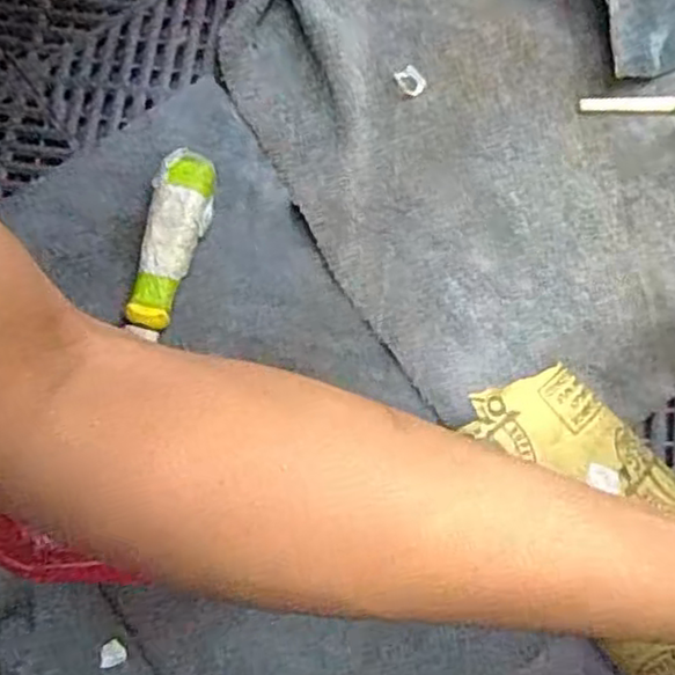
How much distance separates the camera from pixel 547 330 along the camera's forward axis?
1.541 ft

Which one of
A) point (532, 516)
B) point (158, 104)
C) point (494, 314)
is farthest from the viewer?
point (158, 104)

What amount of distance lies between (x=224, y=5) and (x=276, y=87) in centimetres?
7.5

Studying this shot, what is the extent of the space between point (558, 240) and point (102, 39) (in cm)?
31.6

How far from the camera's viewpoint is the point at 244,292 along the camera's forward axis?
1.548 feet

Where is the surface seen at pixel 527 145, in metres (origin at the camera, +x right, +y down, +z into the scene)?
(0.115, -0.114, 0.506)

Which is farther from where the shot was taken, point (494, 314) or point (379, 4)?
point (379, 4)

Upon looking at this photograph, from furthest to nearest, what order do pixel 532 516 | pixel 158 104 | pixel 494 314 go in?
1. pixel 158 104
2. pixel 494 314
3. pixel 532 516

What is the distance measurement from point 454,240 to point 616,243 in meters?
0.10

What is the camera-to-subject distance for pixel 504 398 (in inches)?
15.78

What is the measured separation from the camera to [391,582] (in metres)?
0.23

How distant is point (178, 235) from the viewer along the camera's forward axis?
1.508 feet

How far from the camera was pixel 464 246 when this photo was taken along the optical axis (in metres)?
0.48

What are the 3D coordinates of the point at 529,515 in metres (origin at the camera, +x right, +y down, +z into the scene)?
(0.059, 0.056, 0.247)

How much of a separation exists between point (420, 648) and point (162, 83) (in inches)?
14.85

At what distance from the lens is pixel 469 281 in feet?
1.56

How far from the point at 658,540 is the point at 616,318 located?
23.7cm

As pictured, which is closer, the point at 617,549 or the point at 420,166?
the point at 617,549

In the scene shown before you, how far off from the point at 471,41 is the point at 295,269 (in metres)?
0.19

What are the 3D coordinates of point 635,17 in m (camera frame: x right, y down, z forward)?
(0.177, -0.188, 0.508)

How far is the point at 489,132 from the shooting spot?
0.51m

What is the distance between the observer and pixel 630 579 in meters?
0.25
